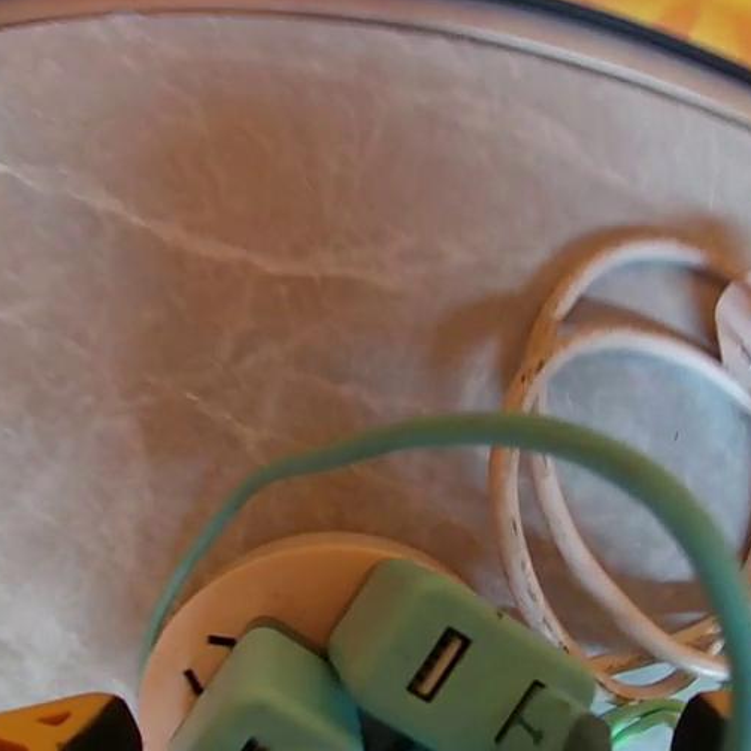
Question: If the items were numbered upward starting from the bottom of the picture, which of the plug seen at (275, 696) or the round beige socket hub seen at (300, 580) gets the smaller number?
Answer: the plug

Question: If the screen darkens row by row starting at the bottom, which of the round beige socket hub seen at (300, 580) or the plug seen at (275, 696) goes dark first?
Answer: the plug

